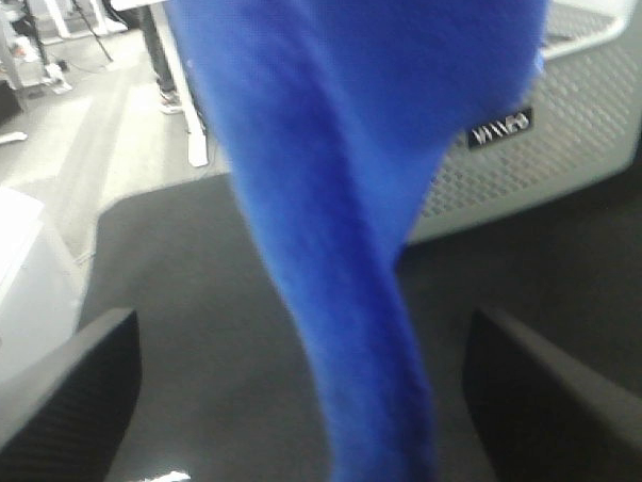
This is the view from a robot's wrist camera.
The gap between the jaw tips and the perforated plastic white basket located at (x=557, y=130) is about 41.4 cm.
